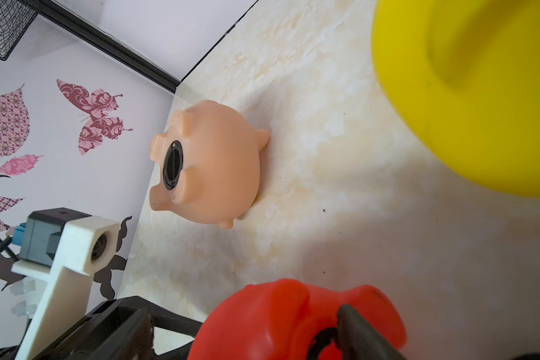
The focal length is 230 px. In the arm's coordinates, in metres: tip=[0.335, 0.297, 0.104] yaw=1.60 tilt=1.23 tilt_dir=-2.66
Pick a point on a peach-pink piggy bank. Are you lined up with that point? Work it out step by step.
Peach-pink piggy bank: at (205, 154)
Spot straight below the gripper: (357, 329)
Error right in the picture ≈ -0.054 m
Error up in the picture ≈ 0.119 m
Picture right, in the arm's axes = (cos(yaw), sin(yaw)) = (cos(1.60), sin(1.60)) = (-0.029, 1.000)
Picture up, in the arm's axes = (-sin(yaw), cos(yaw)) = (-1.000, -0.029)
Move = error right * picture right + error up * picture up = -0.054 * (-0.029, 1.000) + 0.119 * (-1.000, -0.029) = (-0.117, -0.057) m
Target = tip + move = (0.335, 0.297) + (-0.117, -0.057) = (0.218, 0.240) m
Distance to move = sqrt((-0.117)^2 + (-0.057)^2) = 0.130 m
Lined up (within 0.02 m)? 0.130 >= 0.02, so no
